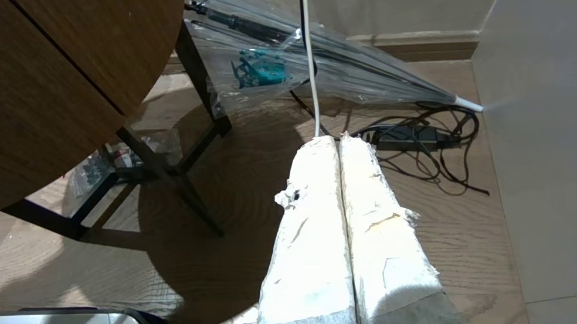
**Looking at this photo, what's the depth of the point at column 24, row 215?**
about 60.2 centimeters

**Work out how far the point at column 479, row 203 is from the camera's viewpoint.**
about 69.3 centimeters

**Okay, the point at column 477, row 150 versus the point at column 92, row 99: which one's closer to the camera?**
the point at column 92, row 99

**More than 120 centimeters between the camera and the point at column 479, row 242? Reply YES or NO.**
NO

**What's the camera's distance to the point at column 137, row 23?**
about 29.0 centimeters

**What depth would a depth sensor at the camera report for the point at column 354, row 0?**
about 70.3 centimeters

